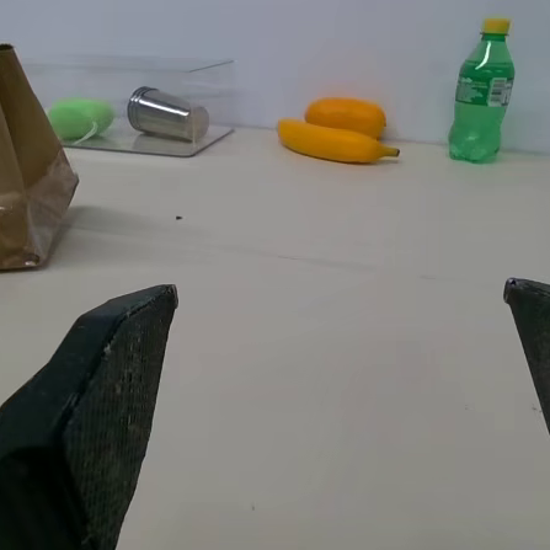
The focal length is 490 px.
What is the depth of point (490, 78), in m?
0.546
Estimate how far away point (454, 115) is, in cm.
59.8
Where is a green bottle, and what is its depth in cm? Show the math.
Pixel: (480, 91)
Edges: (470, 161), (496, 19)
Size in the image = sqrt((496 - 470)**2 + (161 - 19)**2) = 144 px
Real size ~ 16.1 cm
Depth = focal length * real size / size in the image = 490 * 16.1 / 144 = 54.8 cm
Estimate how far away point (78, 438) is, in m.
0.061
